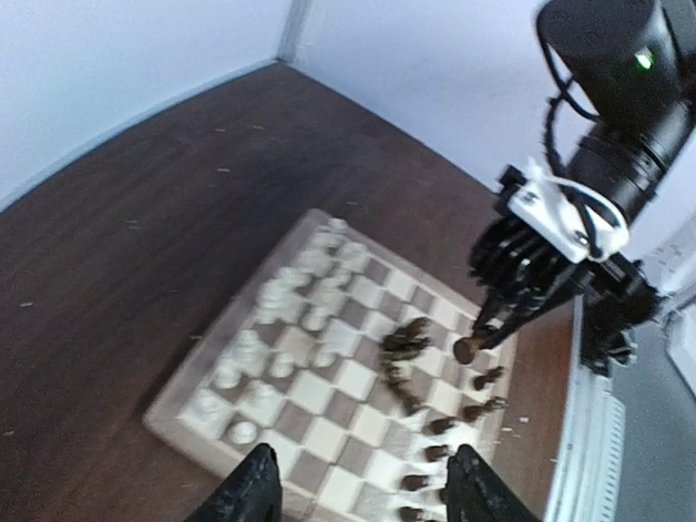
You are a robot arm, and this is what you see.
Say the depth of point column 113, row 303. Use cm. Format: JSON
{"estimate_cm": 30.2}
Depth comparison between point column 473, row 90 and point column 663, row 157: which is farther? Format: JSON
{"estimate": "point column 473, row 90"}
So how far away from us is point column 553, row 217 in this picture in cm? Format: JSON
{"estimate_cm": 14.6}
